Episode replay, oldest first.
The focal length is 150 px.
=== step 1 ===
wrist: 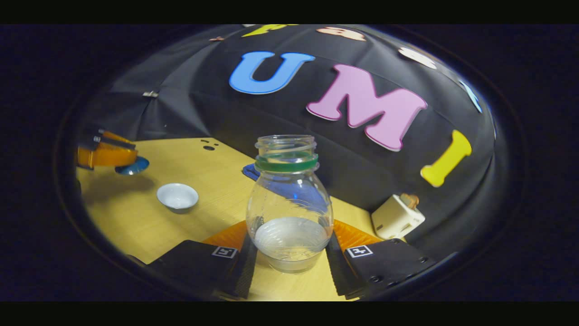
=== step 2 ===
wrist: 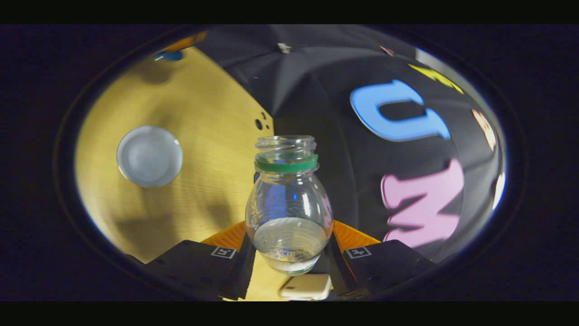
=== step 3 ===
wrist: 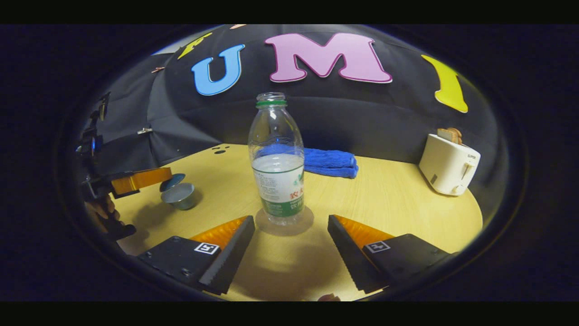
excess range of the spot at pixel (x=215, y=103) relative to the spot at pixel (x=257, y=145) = 0.419 meters
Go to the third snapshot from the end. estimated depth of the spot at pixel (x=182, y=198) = 0.271 meters
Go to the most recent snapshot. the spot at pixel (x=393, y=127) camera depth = 0.403 meters
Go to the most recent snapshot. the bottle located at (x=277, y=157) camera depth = 0.171 meters
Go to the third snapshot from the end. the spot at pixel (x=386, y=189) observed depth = 0.528 meters
